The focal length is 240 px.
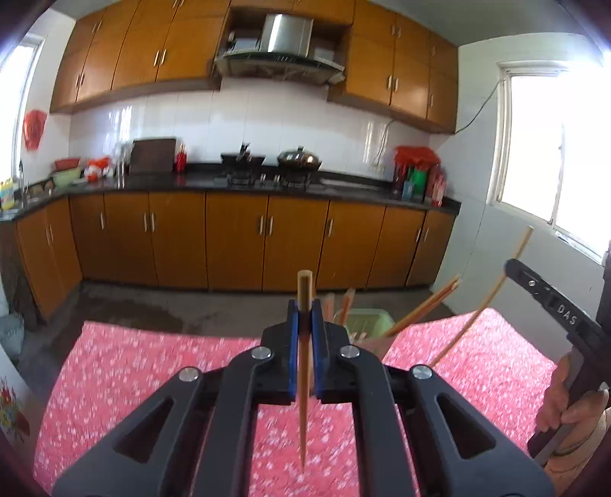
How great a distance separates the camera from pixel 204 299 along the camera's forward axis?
149.2cm

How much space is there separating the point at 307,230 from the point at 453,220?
128.0cm

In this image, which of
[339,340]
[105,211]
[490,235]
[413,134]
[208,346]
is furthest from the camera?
[413,134]

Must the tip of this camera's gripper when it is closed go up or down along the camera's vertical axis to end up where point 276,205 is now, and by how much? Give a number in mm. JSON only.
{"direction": "up", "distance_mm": 300}

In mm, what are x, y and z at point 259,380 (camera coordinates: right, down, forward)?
(-15, 44, 70)

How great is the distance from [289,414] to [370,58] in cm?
196.5

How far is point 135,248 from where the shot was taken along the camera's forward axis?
1273 mm

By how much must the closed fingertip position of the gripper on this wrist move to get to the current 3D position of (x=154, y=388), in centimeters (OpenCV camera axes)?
(-25.0, 19.7, 15.1)

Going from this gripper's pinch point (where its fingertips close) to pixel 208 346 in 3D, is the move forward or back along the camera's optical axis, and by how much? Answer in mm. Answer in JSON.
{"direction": "forward", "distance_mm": 276}

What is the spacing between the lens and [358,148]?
1884mm

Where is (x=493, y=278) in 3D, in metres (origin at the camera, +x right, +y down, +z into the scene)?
(1.393, 0.208, 1.297)

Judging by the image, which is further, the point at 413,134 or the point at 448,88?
the point at 413,134

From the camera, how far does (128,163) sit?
144.4 cm

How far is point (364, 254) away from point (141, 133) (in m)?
2.076

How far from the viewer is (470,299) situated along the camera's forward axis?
1.508 m

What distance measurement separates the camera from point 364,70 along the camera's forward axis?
1.278 meters

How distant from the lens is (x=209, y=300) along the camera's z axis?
1491 millimetres

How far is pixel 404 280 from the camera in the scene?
72.71 inches

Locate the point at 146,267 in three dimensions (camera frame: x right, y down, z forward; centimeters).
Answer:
(-107.8, 11.9, 134.6)

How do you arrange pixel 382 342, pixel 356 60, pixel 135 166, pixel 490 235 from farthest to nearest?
1. pixel 135 166
2. pixel 490 235
3. pixel 356 60
4. pixel 382 342

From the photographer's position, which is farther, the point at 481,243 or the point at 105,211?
the point at 481,243

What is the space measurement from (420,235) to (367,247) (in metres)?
0.468

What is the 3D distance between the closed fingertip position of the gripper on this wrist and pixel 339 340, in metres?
0.041

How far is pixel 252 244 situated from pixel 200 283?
0.472 m

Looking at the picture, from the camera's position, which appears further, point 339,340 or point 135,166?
point 135,166

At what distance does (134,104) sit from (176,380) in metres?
2.279

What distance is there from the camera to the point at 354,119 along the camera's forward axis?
5.814 ft
